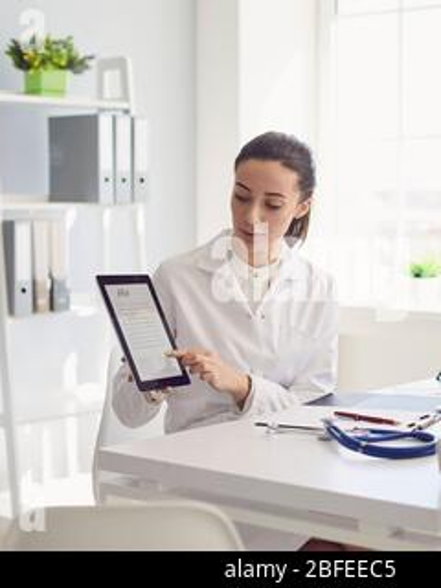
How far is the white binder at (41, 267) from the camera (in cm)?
381.8
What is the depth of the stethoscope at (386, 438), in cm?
195.1
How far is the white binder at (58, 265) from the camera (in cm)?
388.7
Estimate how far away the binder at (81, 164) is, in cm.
399.6
